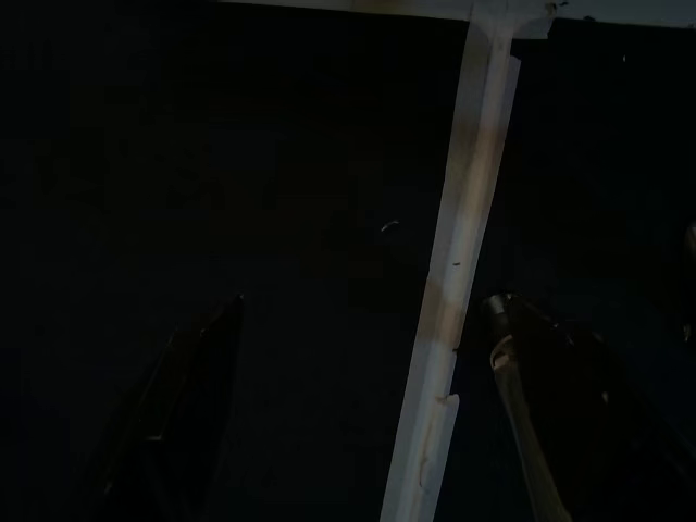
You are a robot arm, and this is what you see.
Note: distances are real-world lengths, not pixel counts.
Distance from the spot at pixel (x=199, y=319) to the spot at pixel (x=159, y=434)? Answer in a sentence.
The spot at pixel (x=199, y=319) lies at a distance from the spot at pixel (x=159, y=434) of about 1.1 inches.

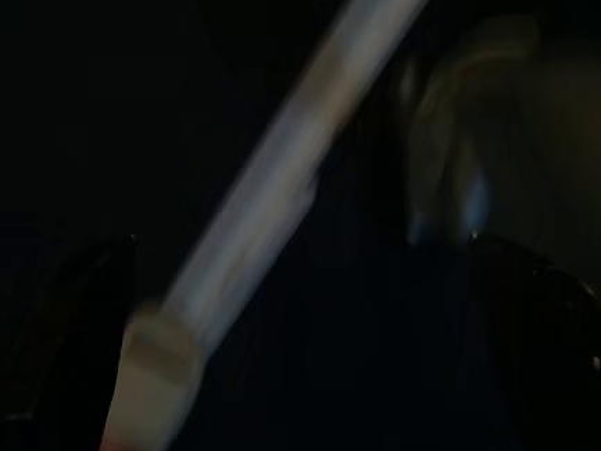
Distance from the spot at pixel (x=493, y=274) to the spot at pixel (x=306, y=203)? Answer in a sentence.
The spot at pixel (x=493, y=274) lies at a distance from the spot at pixel (x=306, y=203) of about 17.6 inches.

